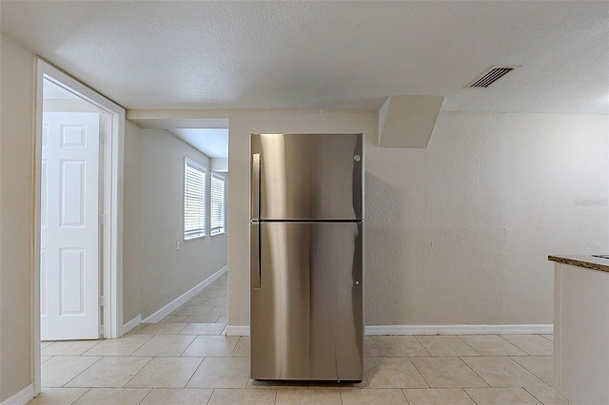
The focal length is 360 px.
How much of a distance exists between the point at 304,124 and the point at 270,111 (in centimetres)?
35

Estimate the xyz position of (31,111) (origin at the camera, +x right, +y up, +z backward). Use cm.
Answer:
(-172, 57, -223)

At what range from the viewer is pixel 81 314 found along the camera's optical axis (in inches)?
128

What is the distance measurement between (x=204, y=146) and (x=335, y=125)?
2866mm

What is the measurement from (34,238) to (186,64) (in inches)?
58.8

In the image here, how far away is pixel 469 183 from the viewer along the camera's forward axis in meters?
3.57

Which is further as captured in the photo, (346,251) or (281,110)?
(281,110)

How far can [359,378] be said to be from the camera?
2424 mm

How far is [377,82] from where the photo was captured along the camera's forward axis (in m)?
2.75

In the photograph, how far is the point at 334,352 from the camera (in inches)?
95.4

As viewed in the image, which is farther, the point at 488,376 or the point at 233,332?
the point at 233,332

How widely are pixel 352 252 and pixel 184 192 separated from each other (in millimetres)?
3438

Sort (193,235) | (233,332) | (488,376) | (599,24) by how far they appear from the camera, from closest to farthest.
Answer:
(599,24) < (488,376) < (233,332) < (193,235)

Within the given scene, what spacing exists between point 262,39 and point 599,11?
1.76 m

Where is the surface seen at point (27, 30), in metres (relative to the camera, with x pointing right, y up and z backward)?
(-1.54, 0.95, -1.97)

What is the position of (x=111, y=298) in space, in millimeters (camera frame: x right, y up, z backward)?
(-1781, -884, -3281)

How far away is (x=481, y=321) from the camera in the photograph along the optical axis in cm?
356

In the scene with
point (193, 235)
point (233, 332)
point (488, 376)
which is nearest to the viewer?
point (488, 376)

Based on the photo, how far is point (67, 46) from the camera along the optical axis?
7.06 ft

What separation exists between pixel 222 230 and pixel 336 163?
5.70 m

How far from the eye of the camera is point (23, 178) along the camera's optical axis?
7.14ft

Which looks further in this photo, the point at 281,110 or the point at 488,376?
the point at 281,110

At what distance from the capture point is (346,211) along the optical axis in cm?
245
